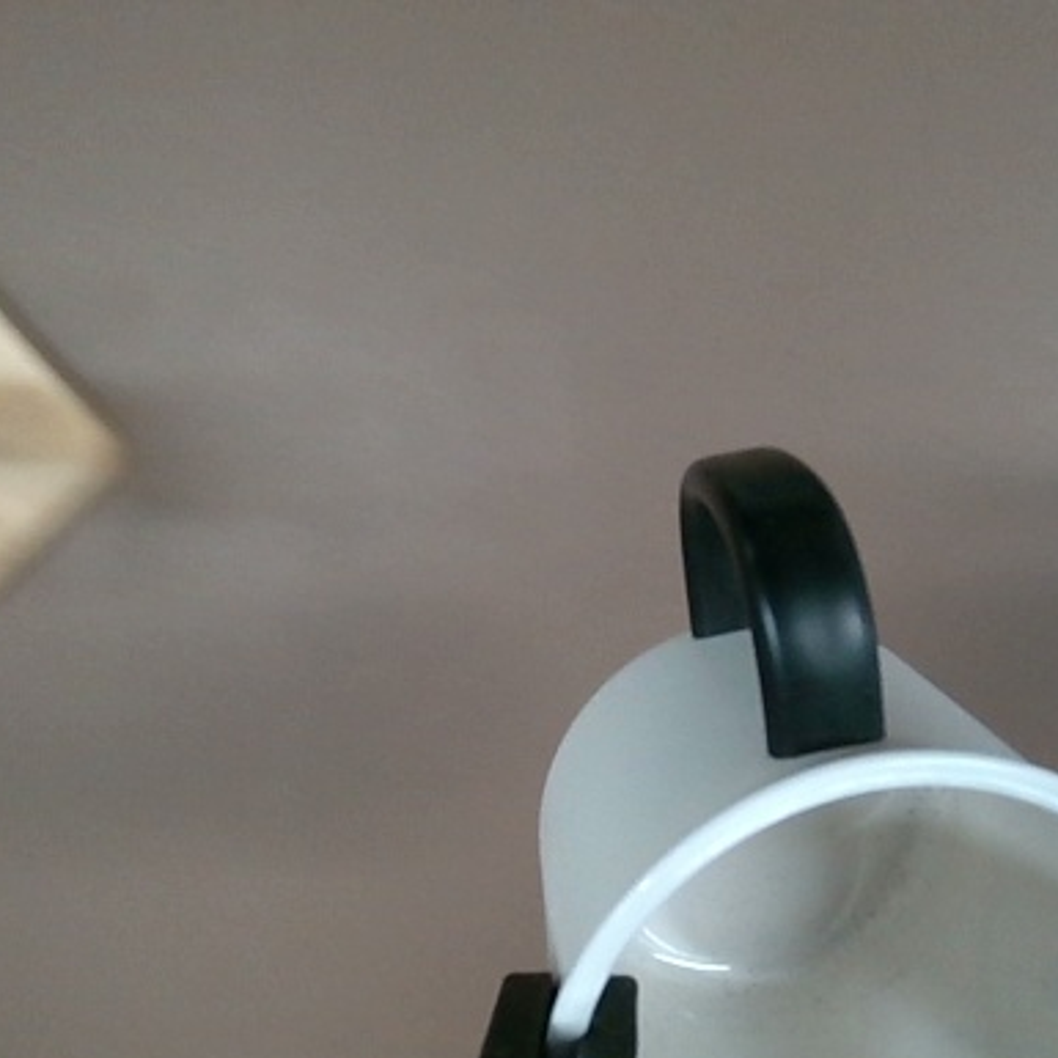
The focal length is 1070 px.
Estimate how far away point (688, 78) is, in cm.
40.0
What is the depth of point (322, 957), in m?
0.47
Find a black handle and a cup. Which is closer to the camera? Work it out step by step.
Black handle: at (773, 564), depth ≈ 13.5 cm
Cup: at (883, 927), depth ≈ 22.5 cm
Depths: 13.5 < 22.5
Closer to the camera: black handle
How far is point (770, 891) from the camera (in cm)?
23.0
